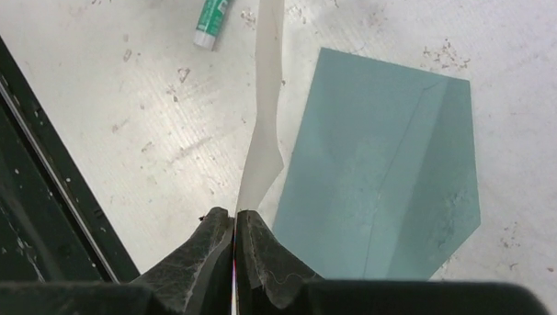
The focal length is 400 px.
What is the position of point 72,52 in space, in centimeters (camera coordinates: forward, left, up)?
(38.3, 20.7, 10.5)

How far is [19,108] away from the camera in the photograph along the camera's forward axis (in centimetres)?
39.3

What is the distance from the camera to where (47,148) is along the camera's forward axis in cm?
39.5

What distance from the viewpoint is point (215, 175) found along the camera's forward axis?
0.380 meters

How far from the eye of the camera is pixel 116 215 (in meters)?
0.392

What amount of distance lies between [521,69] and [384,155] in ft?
0.424

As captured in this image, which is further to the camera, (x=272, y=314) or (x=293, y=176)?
(x=293, y=176)

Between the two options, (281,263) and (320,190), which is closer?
(281,263)

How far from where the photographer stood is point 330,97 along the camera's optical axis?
36.4cm

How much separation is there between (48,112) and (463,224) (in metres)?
0.414

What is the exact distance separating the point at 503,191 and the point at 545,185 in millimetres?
33

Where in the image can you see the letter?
[266,97]

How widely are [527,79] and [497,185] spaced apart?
9.0 cm

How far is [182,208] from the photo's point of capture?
0.386m

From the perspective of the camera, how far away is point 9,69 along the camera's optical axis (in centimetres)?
39.1

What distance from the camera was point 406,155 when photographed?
0.362 metres

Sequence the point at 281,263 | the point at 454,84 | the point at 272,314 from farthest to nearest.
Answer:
the point at 454,84
the point at 281,263
the point at 272,314

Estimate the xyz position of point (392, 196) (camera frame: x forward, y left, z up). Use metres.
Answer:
(0.367, -0.101, -0.036)
